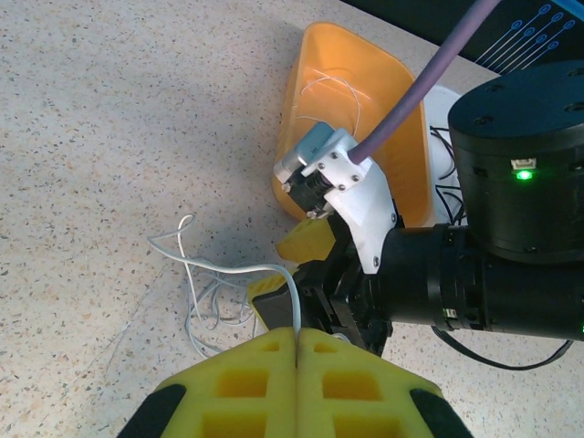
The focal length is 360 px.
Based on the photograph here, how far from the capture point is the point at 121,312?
25.7cm

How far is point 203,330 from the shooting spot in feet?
0.91

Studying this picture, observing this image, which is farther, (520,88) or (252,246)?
(252,246)

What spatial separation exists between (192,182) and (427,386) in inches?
11.45

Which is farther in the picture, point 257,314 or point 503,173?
point 257,314

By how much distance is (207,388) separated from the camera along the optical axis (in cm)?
6.4

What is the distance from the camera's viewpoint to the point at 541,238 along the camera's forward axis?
0.442ft

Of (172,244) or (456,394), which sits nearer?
(172,244)

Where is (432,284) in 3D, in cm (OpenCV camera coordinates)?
(7.1, 3.3, 17.9)

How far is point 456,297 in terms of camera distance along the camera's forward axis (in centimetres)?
17.4

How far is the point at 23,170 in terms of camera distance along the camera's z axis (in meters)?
0.27

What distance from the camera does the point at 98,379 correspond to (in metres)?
0.24

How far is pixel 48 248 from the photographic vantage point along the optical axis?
0.25m

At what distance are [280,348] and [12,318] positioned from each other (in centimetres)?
23.5

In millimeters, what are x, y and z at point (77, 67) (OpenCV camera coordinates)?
(-194, -136, 317)

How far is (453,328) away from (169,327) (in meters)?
0.20

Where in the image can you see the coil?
(208,294)

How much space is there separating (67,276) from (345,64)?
38.1cm
